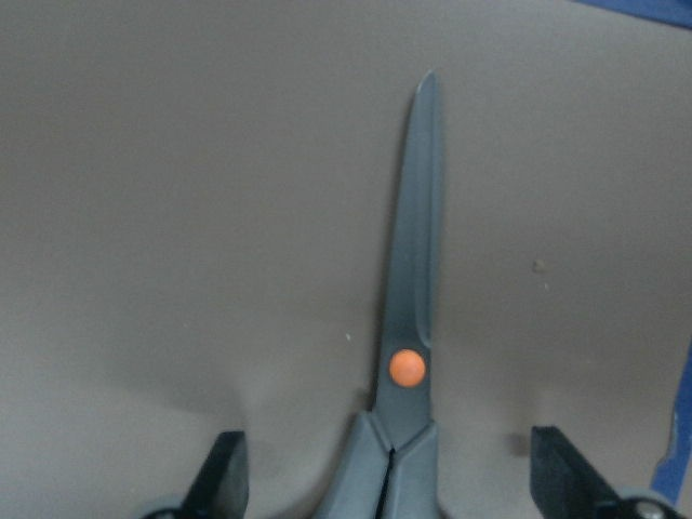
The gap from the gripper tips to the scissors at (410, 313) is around 4.7cm.
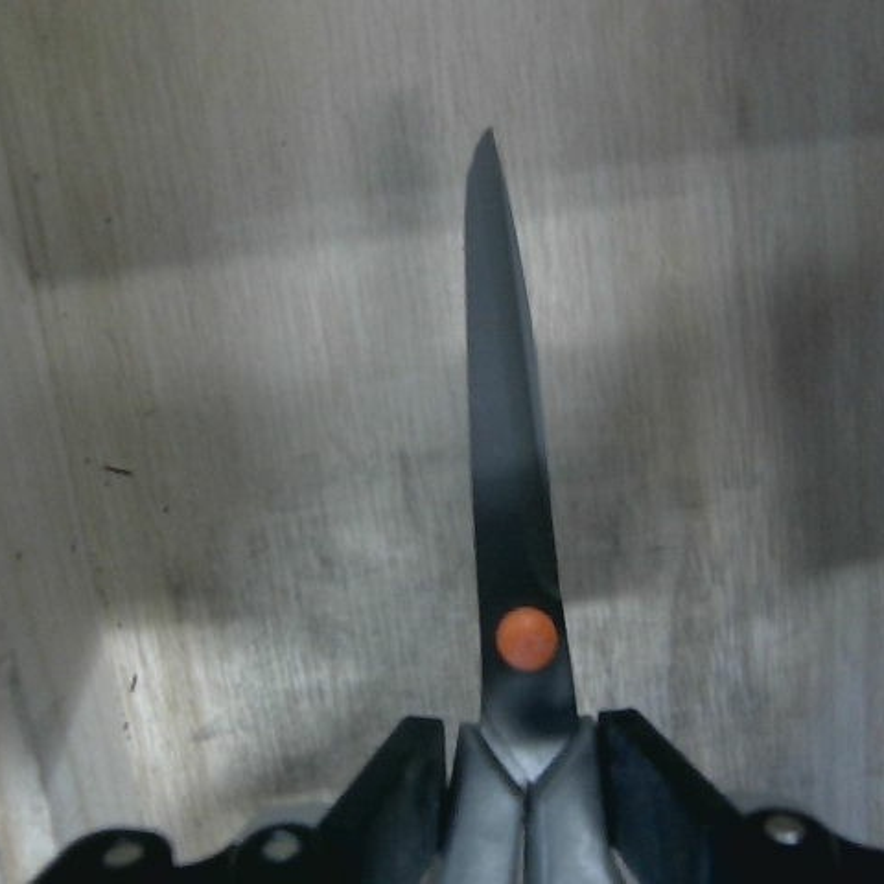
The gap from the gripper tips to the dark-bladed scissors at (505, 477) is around 5.8cm.
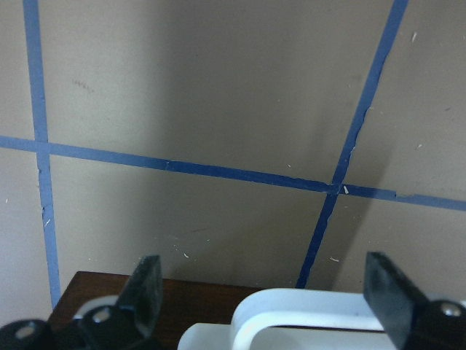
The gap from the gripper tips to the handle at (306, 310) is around 4.0cm.
